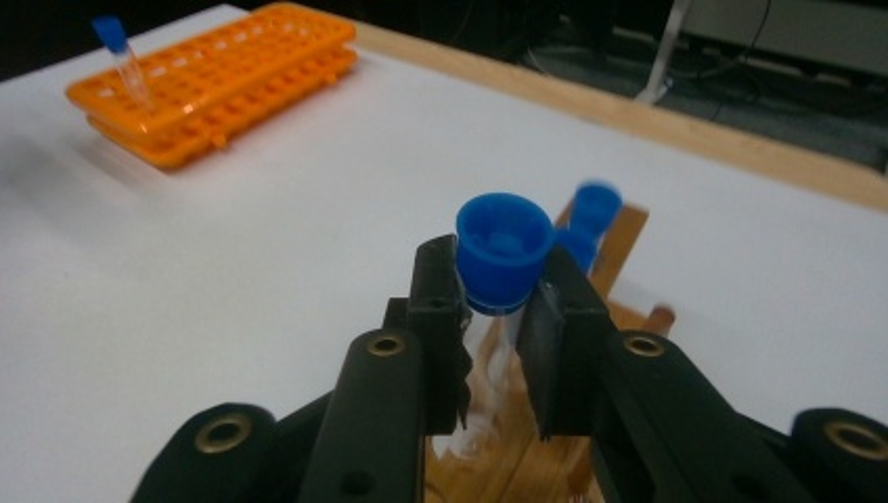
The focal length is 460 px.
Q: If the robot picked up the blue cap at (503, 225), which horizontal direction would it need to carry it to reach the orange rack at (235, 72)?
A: left
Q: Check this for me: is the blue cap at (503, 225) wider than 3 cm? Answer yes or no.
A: no
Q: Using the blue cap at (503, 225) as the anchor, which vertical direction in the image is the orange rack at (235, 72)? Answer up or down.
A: up
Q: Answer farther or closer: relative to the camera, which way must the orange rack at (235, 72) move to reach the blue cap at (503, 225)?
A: closer
